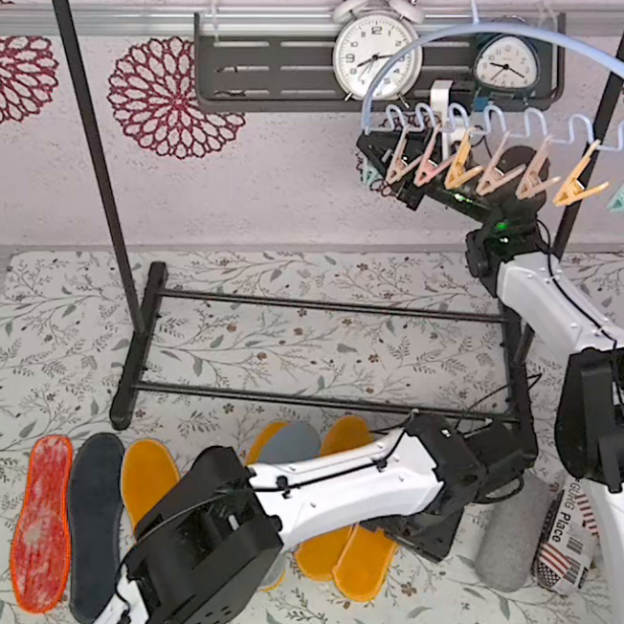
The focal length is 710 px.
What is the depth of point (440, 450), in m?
0.658
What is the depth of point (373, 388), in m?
1.064
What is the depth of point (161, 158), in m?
1.137
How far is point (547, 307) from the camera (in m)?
0.737
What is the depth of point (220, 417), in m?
1.029
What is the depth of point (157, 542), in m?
0.553
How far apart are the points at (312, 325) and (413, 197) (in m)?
0.347
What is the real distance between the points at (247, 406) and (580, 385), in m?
0.516
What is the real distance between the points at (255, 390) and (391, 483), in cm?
47.7
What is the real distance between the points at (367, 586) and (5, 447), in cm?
52.8
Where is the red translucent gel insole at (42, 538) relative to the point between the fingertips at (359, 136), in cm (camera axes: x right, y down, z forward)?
-39.8, 50.2, 2.9
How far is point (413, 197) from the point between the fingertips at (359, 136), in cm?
10.4
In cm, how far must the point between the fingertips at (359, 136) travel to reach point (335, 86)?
11.1
